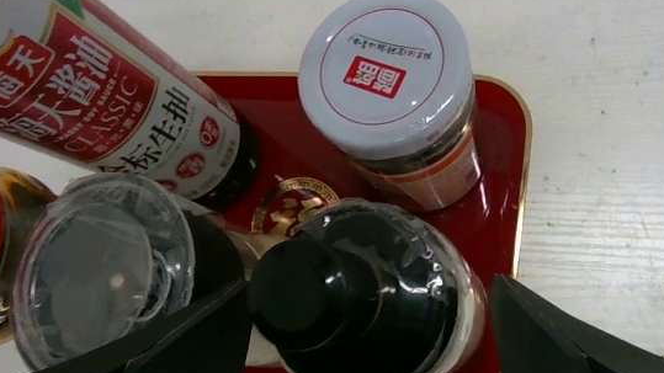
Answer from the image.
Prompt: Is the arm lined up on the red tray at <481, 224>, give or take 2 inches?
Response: no

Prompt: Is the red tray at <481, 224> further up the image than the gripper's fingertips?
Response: yes

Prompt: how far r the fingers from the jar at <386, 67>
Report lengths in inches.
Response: approx. 3.0 inches

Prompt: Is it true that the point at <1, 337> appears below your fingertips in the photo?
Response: yes

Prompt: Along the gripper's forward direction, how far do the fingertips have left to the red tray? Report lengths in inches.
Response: approx. 2.9 inches

